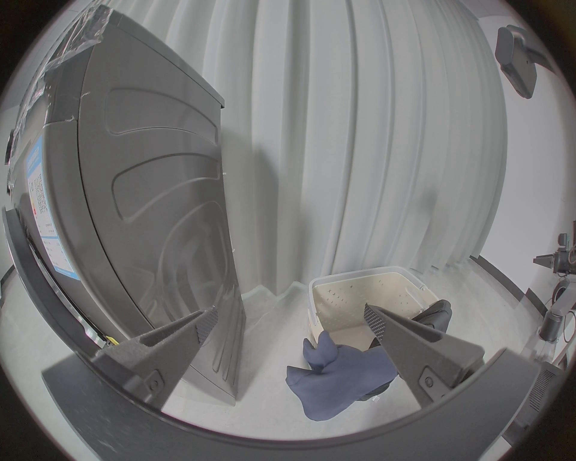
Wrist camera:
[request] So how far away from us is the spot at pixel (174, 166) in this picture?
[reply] 17.8 cm.
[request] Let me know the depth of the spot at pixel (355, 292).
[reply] 49.3 cm.
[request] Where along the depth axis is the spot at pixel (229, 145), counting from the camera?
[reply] 47.4 cm.
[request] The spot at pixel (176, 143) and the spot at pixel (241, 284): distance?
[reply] 69.6 cm.
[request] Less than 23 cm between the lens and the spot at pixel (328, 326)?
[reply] Nope.
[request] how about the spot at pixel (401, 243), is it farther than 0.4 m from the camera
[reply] Yep.
